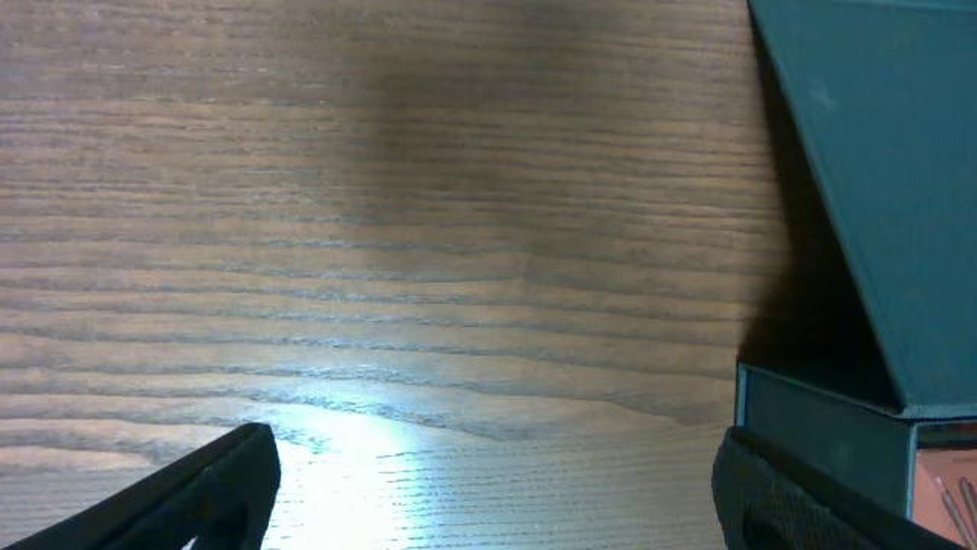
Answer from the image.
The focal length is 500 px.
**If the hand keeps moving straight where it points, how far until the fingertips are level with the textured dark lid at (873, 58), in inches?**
About 6.3 inches along the axis.

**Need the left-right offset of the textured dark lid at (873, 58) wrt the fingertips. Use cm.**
16.4 centimeters to the right, more or less.

